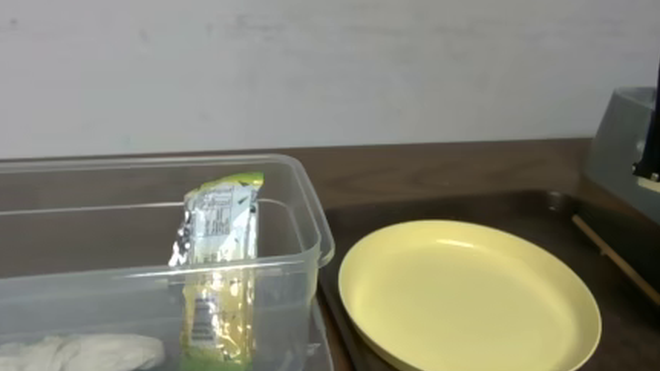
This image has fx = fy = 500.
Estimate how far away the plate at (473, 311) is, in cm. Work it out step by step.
Physical size ≈ 18.0 cm
Edge pixels: (341, 266), (592, 350)
Apparent size = √((592 − 341)² + (350 − 266)²) = 265 px
Distance = focal length × physical size ÷ apparent size = 500 × 18.0 ÷ 265 = 34.0 cm
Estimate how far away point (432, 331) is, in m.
0.345
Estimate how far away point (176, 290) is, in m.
0.241
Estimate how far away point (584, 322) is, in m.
0.346
